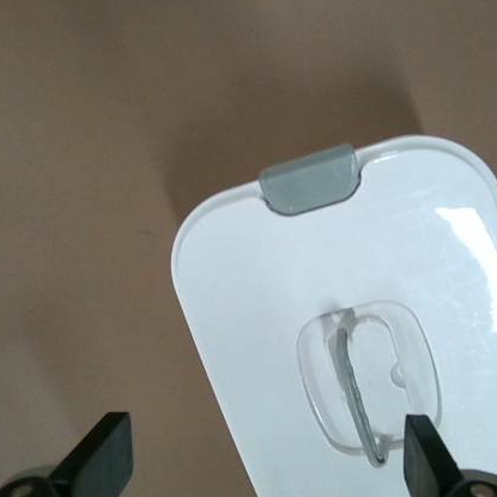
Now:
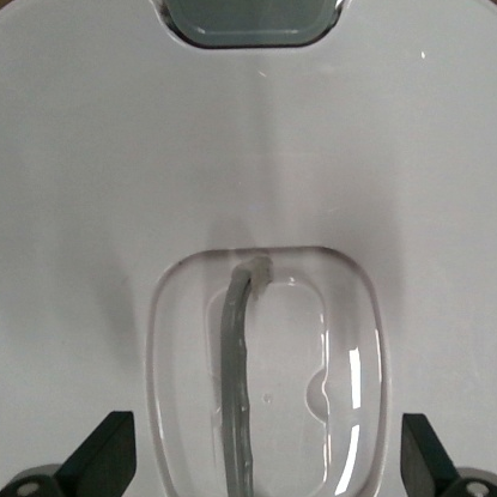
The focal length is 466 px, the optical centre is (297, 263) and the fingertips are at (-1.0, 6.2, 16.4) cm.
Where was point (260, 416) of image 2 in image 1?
[367, 393]
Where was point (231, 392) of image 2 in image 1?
[349, 385]
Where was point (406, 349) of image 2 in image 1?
[441, 343]
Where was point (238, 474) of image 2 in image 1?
[362, 425]
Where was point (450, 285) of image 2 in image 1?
[459, 304]
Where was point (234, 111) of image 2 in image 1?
[316, 243]
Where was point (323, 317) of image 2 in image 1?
[391, 335]
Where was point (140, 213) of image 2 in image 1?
[280, 304]
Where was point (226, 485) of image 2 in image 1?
[357, 432]
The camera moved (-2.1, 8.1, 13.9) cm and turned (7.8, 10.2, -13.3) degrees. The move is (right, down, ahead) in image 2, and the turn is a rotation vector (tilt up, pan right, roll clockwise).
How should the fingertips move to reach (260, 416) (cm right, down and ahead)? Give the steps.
Match in image 1: (367, 393)
Lens distortion: small
Corrected for the turn = (367, 393) rotated by (-7.8, -10.2, 13.3) degrees = (245, 467)
Shift in y = 467 - 416 = 51 px
Pixels from centre = 467 - 263 = 204 px
Depth = (focal length * move down - pixels from centre * move ahead) / shift = (466 * 8.1 - 204 * 13.9) / 51 = (3774.6 - 2835.6) / 51 = 939 / 51 = 18.4 cm
Right of the camera = (x - centre x) * depth / focal length = (260 - 297) * 18.4 / 466 = -1.5 cm
Down from the camera = (y - centre y) * depth / focal length = (416 - 263) * 18.4 / 466 = 6.0 cm
Offset = (right, down, depth) - fingertips = (-1.5, 6.0, 18.4) - (-1.0, 6.2, 16.4) = (-0.5, -0.2, 2.0) cm
Between the fingers? no
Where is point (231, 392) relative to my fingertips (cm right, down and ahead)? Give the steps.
Match in image 1: (349, 385)
Lens distortion: small
Corrected for the turn = (349, 385) rotated by (-7.8, -10.2, 13.3) degrees = (228, 455)
Shift in y = 455 - 392 = 63 px
Pixels from centre = 455 - 263 = 192 px
Depth = (focal length * move down - pixels from centre * move ahead) / shift = (466 * 8.1 - 192 * 13.9) / 63 = (3774.6 - 2668.8) / 63 = 1105.8 / 63 = 17.6 cm
Right of the camera = (x - centre x) * depth / focal length = (231 - 297) * 17.6 / 466 = -2.5 cm
Down from the camera = (y - centre y) * depth / focal length = (392 - 263) * 17.6 / 466 = 4.9 cm
Offset = (right, down, depth) - fingertips = (-2.5, 4.9, 17.6) - (-1.0, 6.2, 16.4) = (-1.5, -1.3, 1.2) cm
Between the fingers? maybe
